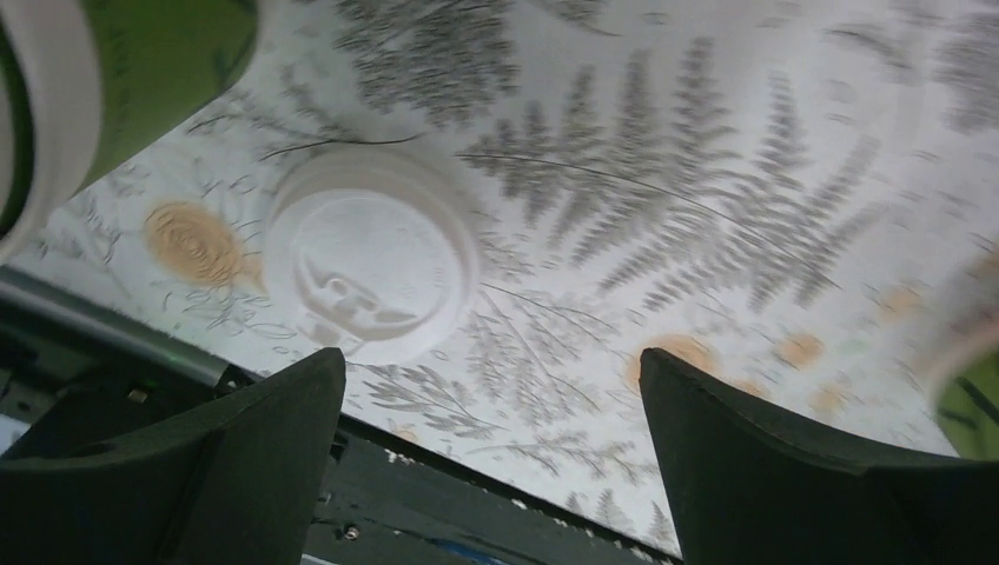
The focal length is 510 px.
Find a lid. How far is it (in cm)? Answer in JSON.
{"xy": [369, 246], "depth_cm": 19.4}
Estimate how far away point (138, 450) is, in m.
0.072
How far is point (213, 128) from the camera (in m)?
0.183
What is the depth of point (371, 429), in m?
0.266
